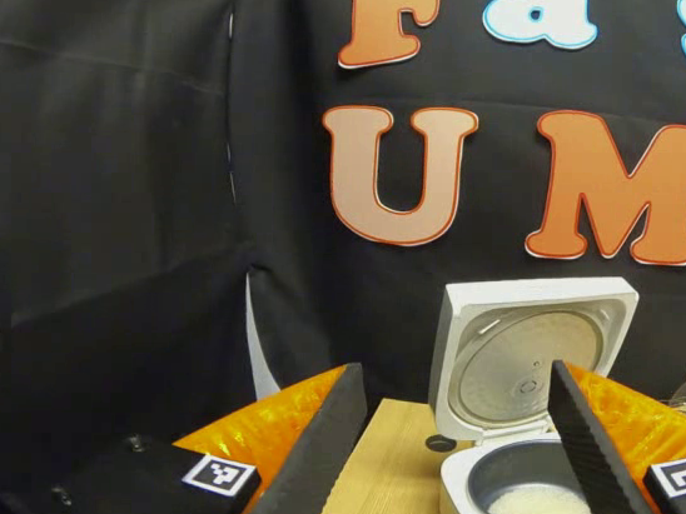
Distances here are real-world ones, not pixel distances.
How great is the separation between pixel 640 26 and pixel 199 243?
100.0 centimetres

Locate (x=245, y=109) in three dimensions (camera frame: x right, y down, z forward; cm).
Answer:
(-24.3, -37.3, 85.8)

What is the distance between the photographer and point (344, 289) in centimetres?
91.7

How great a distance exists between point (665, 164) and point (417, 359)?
2.274 ft

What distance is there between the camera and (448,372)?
0.385m

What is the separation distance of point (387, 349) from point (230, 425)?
2.681 feet

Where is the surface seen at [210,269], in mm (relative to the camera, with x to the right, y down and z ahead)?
(-278, 35, 809)

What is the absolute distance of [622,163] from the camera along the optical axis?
56.0cm

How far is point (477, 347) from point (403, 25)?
2.333 feet

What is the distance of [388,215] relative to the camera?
31.55 inches

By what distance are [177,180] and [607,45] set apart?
868mm

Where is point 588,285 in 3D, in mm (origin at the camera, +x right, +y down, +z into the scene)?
(259, 43, 369)

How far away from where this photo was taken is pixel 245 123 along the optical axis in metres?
0.866

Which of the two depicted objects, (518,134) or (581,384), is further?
(518,134)

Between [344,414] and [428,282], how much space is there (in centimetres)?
68.6

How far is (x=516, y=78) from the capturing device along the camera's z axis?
0.616 m

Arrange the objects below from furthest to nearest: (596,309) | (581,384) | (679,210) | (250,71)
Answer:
(250,71) > (679,210) > (596,309) > (581,384)

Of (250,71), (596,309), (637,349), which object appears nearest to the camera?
(596,309)

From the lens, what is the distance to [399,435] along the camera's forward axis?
70.7cm

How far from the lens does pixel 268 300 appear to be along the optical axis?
3.226 feet

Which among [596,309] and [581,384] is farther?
[596,309]

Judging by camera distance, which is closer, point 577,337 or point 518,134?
point 577,337

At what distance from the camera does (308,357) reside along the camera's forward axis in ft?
3.352
